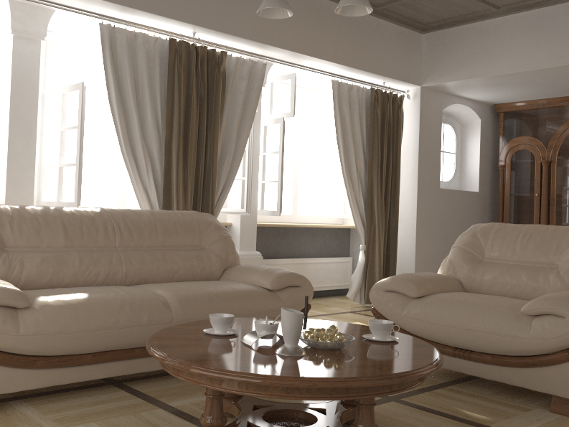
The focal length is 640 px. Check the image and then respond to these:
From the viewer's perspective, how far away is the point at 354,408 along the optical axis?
108 inches

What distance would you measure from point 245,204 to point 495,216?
3.66m

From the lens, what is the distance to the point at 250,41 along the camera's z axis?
5.18 meters

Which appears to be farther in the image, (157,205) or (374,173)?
(374,173)

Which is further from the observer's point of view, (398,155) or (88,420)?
(398,155)

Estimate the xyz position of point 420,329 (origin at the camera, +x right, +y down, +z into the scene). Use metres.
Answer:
(0.77, 0.65, 3.64)

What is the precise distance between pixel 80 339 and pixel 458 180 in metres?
5.76

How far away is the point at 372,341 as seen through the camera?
264 centimetres

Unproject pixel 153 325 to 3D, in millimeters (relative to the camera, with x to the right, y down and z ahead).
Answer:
(-655, 558, 3164)

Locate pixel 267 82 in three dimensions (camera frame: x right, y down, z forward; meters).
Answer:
(-0.16, -1.28, 6.20)

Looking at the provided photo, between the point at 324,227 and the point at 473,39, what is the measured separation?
2391mm

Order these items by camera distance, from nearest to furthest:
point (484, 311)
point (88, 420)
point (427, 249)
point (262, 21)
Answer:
point (88, 420), point (484, 311), point (262, 21), point (427, 249)

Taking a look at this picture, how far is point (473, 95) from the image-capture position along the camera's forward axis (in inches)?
281

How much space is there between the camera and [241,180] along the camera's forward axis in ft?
19.0

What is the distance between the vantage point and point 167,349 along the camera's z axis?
2.33m

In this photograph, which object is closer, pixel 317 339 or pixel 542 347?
pixel 317 339

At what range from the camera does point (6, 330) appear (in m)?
2.67

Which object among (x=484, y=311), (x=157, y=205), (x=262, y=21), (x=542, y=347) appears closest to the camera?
(x=542, y=347)

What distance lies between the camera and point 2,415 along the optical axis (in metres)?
2.69

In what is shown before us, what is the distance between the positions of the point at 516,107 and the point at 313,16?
10.1 feet

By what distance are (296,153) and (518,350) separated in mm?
4063

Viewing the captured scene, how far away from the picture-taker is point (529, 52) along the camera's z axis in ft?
19.3

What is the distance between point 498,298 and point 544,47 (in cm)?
319
